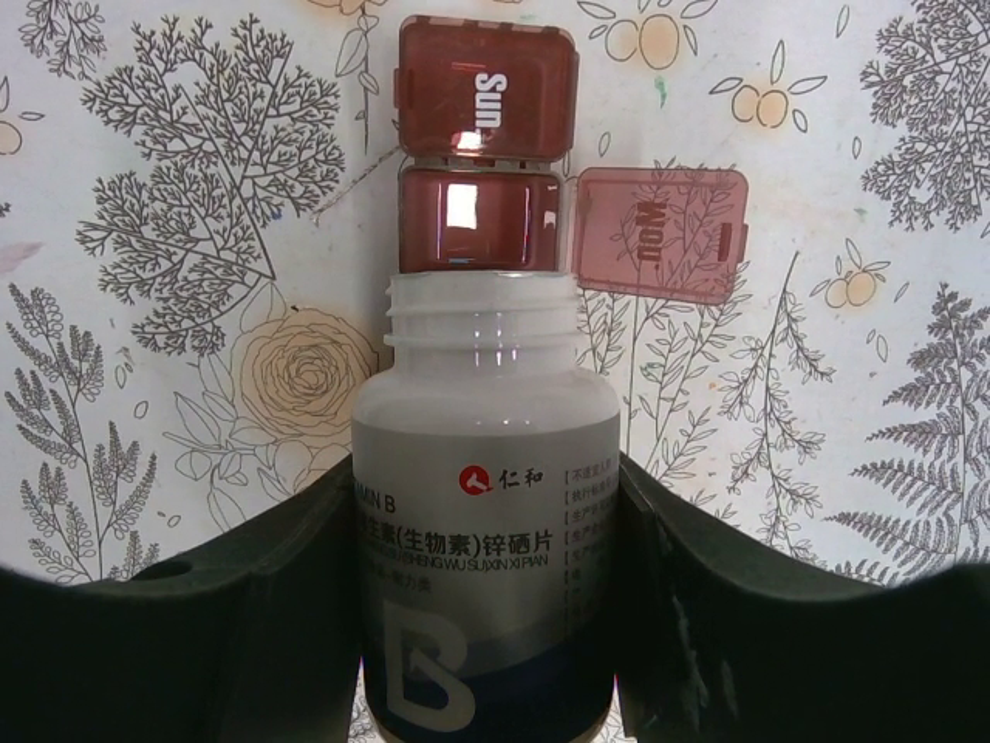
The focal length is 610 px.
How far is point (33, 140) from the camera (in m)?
0.14
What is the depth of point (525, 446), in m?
0.09
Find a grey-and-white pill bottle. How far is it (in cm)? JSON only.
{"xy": [486, 440], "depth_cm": 9.3}
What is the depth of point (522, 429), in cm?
9.4
